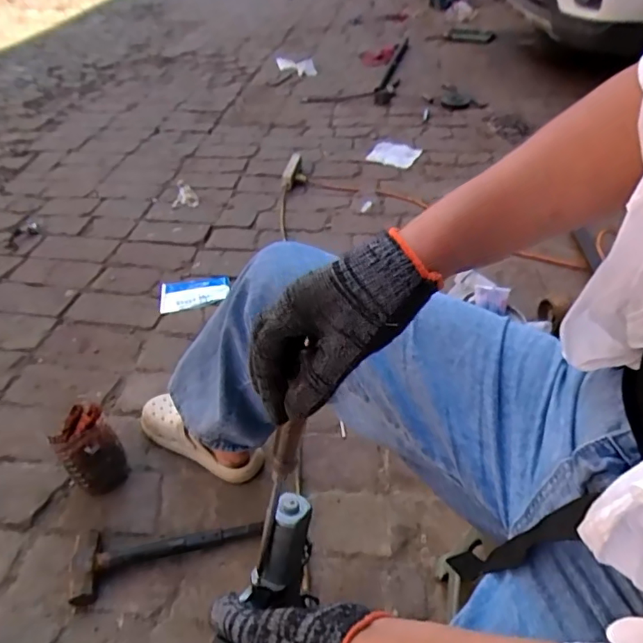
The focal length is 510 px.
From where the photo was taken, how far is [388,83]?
2.432 metres

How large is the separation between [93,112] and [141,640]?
244.8cm

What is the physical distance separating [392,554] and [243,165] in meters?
1.478

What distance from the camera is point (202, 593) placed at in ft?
2.600

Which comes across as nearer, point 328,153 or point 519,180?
point 519,180

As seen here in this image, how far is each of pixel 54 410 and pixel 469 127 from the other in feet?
5.886

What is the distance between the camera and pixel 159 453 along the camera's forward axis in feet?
3.131

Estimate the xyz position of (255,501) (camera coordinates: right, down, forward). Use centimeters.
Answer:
(-11.4, 31.4, 89.4)

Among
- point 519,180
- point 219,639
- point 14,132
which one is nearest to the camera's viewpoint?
point 519,180

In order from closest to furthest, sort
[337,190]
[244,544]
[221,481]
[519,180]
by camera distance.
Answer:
[519,180] → [244,544] → [221,481] → [337,190]

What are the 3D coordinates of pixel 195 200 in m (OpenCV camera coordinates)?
(-0.414, -0.395, 1.681)

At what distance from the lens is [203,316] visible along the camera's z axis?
49.44 inches

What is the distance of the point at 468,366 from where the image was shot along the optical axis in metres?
0.493

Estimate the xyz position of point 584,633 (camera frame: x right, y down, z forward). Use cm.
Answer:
(17.0, 20.2, 33.2)

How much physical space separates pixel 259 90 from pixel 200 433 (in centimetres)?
220.2

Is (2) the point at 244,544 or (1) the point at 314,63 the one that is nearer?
(2) the point at 244,544

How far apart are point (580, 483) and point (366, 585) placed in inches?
21.21

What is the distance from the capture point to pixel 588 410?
1.267ft

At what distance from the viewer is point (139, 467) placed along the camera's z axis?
0.932 metres

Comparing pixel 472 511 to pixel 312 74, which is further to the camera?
pixel 312 74

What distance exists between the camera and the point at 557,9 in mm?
2161

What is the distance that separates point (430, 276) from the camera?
0.304 m

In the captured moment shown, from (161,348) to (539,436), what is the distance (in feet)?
3.013
